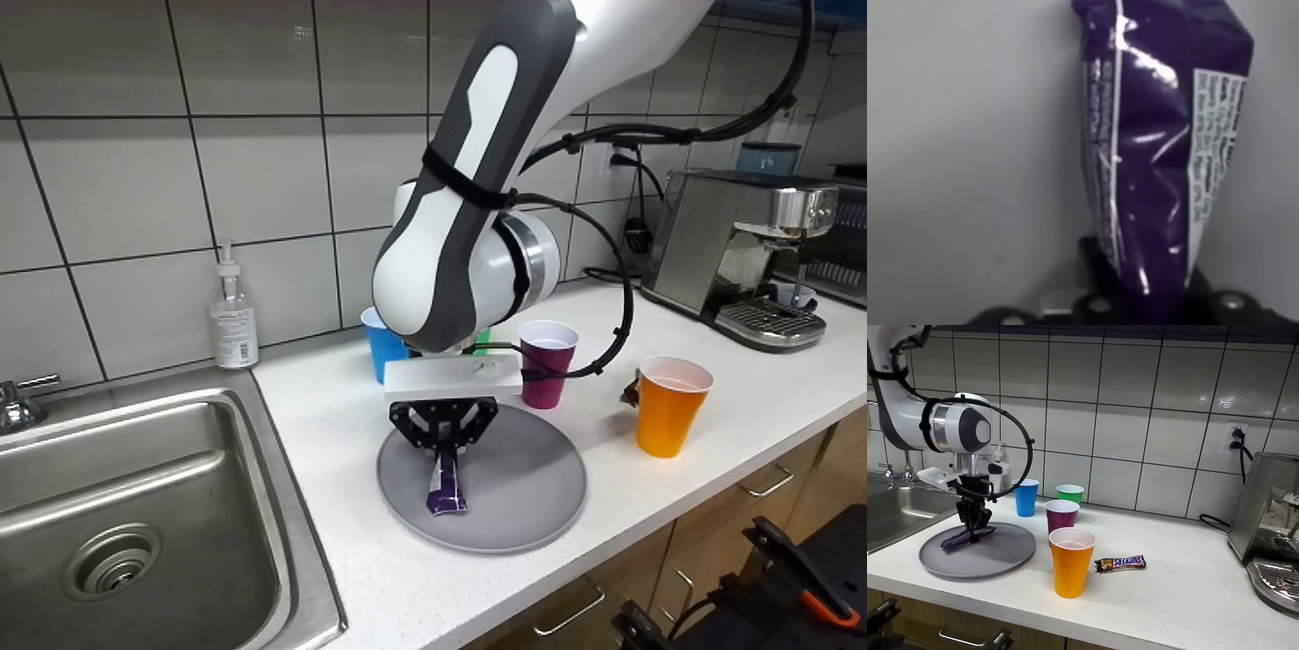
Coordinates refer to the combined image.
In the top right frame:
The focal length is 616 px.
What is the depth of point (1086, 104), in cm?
13.9
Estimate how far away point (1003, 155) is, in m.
0.168
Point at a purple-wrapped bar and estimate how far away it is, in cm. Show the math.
Location: (1152, 116)
Endpoints: (1083, 166), (1233, 152)
Size in pixels = √((1233 - 1083)² + (166 - 152)²) = 151 px
Actual size ≈ 3.4 cm
Distance = focal length × actual size / size in pixels = 616 × 3.4 / 151 = 13.9 cm
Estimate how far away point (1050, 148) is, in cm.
16.7
